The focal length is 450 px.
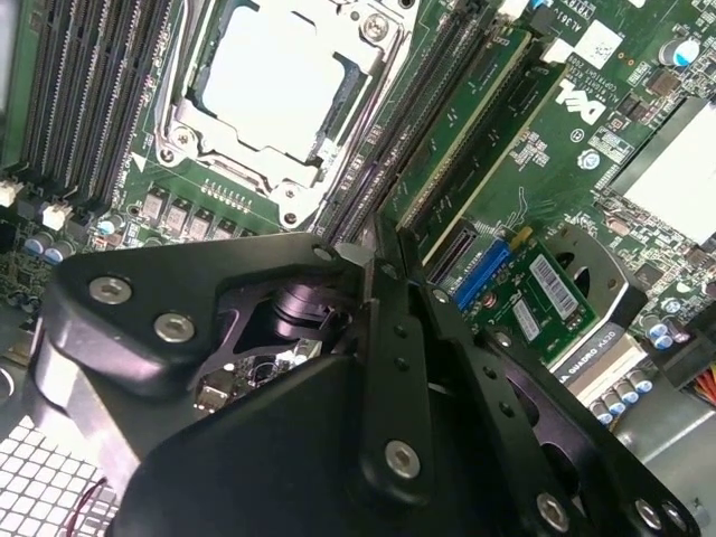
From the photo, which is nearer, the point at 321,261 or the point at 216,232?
the point at 321,261

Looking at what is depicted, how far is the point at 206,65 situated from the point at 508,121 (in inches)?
4.28

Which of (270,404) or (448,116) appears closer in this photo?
(270,404)

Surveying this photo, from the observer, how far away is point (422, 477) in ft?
0.210

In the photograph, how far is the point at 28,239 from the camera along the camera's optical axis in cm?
19.5

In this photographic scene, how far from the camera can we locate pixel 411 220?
0.181 m

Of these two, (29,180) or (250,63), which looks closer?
(250,63)

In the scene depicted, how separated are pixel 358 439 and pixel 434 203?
129mm

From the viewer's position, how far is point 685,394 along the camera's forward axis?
0.706 feet

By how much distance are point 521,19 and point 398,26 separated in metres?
0.041

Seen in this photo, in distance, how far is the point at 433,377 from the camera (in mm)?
107

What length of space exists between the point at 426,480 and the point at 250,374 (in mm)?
184

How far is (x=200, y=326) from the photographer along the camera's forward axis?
0.247ft

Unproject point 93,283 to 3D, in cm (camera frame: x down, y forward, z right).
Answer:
(0.3, 7.2, -4.3)

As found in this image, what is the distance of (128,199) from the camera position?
0.192m

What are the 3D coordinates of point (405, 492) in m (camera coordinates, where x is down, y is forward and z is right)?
(0.031, 0.061, 0.007)

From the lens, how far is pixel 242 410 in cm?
6.9
